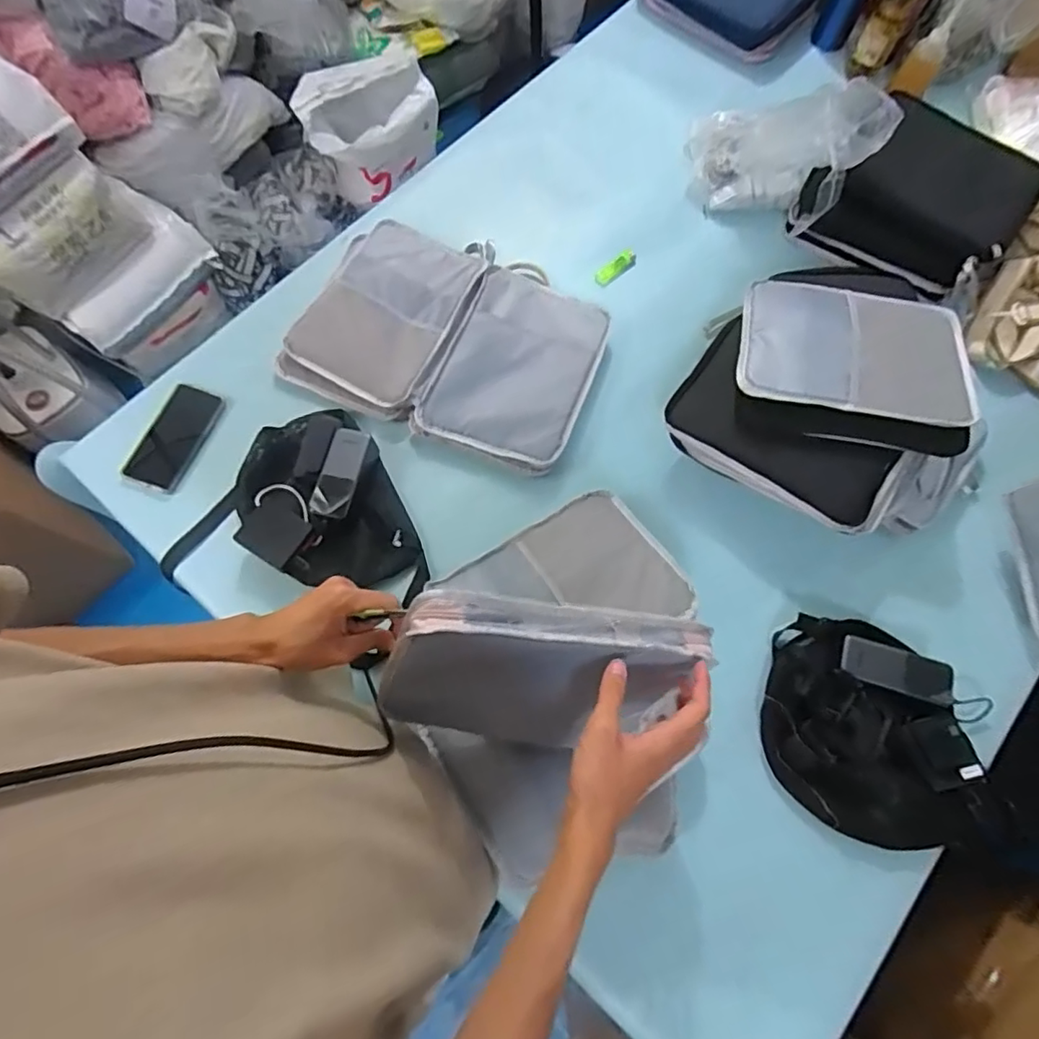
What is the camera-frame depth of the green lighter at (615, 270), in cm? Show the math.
Opposite edges: (596, 283), (635, 253)
True span parallel to the image plane ≈ 8.2 cm
Apparent span = sqrt((635 - 596)^2 + (283 - 253)^2) = 49 px
Focal length ≈ 580 px
Depth = focal length * true span / apparent span = 580 * 8.2 / 49 = 97.1 cm
